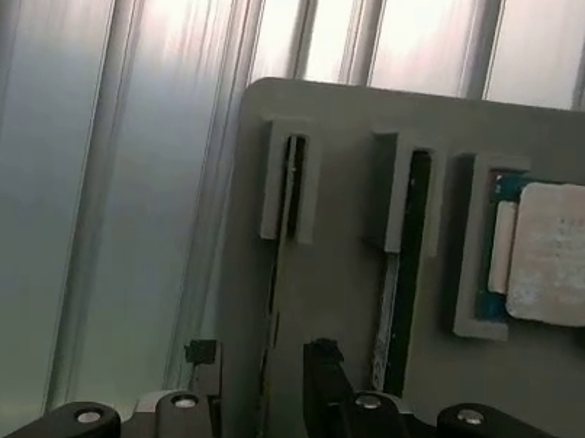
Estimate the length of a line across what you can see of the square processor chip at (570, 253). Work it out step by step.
True size ~ 4.4 cm
Endpoints: (562, 326), (578, 186)
Apparent size = sqrt((578 - 562)**2 + (326 - 186)**2) = 141 px
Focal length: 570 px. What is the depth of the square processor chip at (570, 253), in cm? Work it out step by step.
Distance from the camera = focal length * true size / apparent size = 570 * 4.4 / 141 = 17.8 cm
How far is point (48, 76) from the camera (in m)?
0.19
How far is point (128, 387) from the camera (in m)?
0.20
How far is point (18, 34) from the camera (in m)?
0.19
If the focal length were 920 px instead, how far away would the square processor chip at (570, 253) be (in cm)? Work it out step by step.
Distance from the camera = focal length * true size / apparent size = 920 * 4.4 / 141 = 28.7 cm
